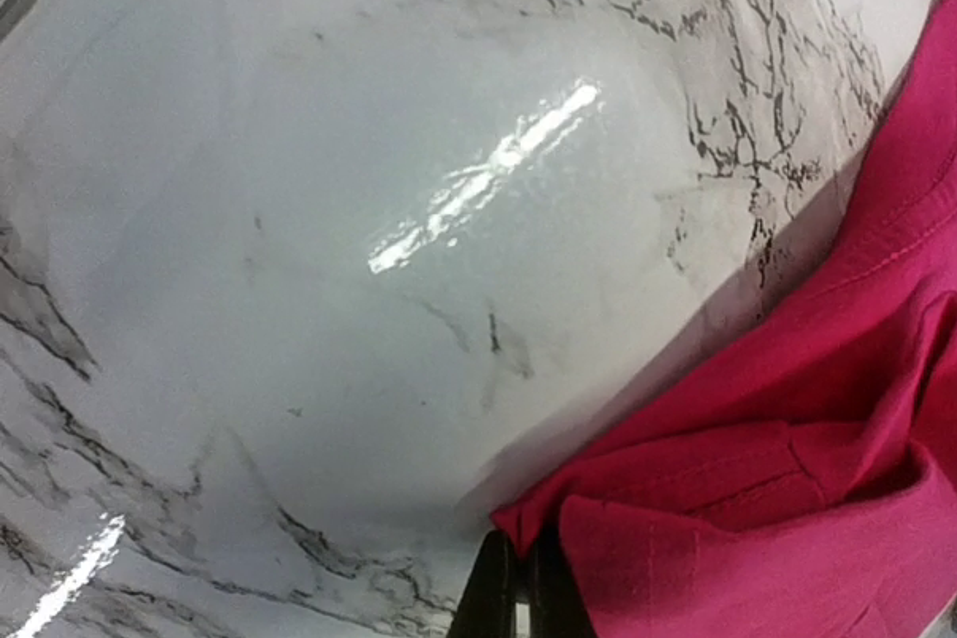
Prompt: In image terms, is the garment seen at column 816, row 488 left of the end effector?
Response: No.

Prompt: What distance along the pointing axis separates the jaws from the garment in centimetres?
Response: 1.1cm.

